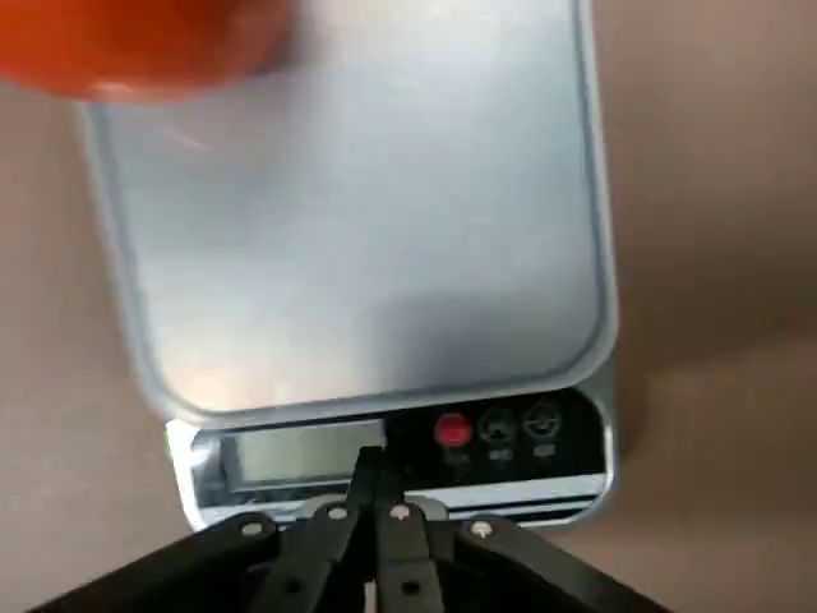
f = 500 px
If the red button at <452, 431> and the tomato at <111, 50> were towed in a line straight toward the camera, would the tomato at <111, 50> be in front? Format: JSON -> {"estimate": "yes"}
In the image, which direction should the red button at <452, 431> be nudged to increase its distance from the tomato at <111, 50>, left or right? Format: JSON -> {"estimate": "right"}
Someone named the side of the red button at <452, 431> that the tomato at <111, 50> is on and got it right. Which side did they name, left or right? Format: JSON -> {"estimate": "left"}
